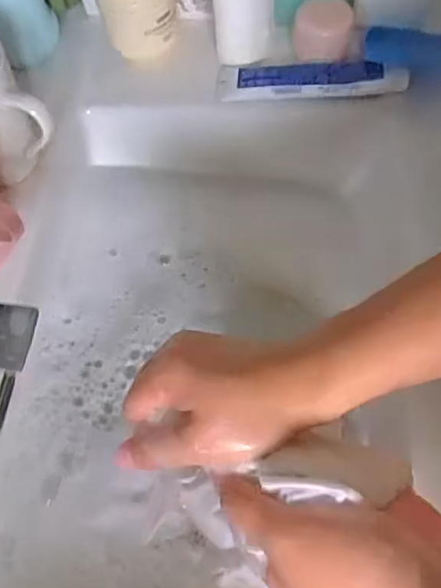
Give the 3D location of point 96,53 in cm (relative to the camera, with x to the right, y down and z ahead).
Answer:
(-14.2, -27.6, 66.7)

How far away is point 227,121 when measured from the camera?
58.2 centimetres

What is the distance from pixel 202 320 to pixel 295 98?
0.23 m

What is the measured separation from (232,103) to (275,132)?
0.170 feet

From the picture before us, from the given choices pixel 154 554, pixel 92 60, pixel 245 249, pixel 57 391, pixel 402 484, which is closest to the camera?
pixel 402 484

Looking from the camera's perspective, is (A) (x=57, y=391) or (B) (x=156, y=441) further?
(A) (x=57, y=391)

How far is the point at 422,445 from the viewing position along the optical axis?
0.44 metres

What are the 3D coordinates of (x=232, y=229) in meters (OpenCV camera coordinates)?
(0.012, -0.066, 0.590)

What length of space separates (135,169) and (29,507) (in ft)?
1.15

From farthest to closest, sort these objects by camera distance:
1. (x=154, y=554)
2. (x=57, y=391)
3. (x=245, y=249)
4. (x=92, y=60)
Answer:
1. (x=92, y=60)
2. (x=245, y=249)
3. (x=57, y=391)
4. (x=154, y=554)

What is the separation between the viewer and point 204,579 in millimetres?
436

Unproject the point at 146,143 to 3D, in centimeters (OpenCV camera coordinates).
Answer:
(-7.7, -15.7, 60.8)

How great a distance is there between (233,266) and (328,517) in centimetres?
33.1

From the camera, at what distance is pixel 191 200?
1.975 feet

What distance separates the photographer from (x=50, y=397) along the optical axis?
0.52m

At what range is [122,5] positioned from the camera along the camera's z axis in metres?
0.54

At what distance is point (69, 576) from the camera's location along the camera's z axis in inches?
17.25

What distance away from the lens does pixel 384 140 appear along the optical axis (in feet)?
1.90

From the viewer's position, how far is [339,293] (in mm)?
545

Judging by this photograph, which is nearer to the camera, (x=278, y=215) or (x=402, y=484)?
(x=402, y=484)

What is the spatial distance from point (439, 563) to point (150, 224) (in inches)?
16.43

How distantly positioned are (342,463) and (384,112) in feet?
1.25

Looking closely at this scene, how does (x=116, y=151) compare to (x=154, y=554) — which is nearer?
(x=154, y=554)
